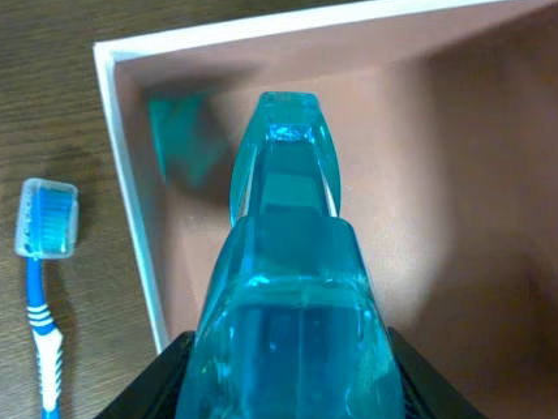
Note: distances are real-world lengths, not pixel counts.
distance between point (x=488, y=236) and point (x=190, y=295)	168 mm
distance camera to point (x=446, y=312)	238 mm
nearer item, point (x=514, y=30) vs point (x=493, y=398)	point (x=514, y=30)
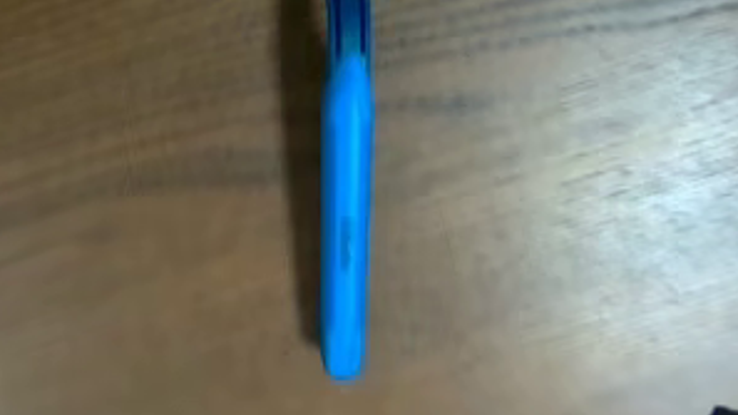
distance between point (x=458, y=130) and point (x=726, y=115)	66 mm
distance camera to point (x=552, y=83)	195 mm
